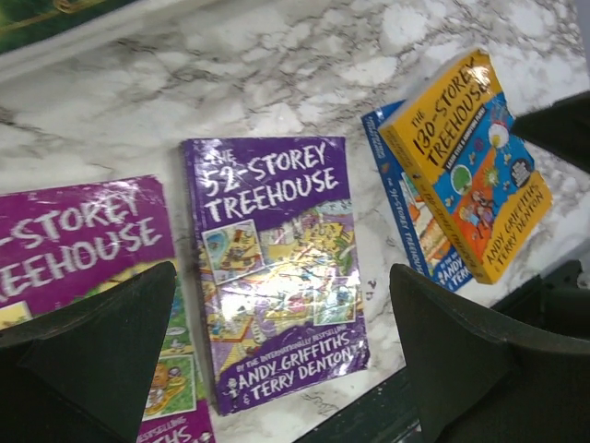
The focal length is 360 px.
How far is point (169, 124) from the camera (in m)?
0.264
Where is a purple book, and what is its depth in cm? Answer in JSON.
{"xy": [267, 231], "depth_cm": 27.3}
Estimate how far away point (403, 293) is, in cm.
13.1
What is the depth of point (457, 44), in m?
0.420
